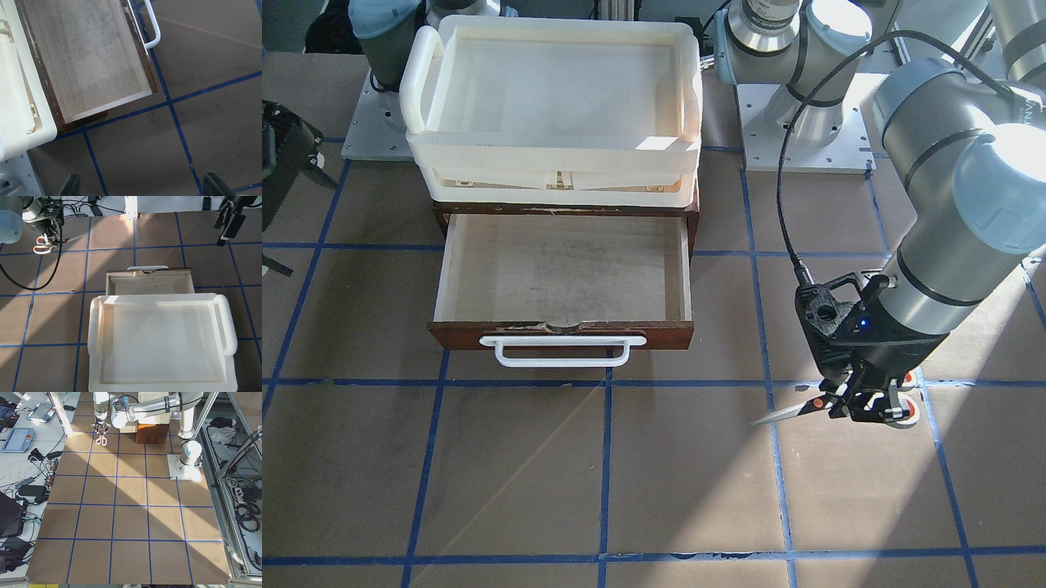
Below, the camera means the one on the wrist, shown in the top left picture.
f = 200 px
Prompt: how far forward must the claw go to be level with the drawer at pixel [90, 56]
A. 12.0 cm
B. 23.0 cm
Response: B

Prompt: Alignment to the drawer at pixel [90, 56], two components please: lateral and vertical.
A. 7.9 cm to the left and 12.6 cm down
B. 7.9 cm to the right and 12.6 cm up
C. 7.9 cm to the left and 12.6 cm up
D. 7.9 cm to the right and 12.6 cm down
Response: C

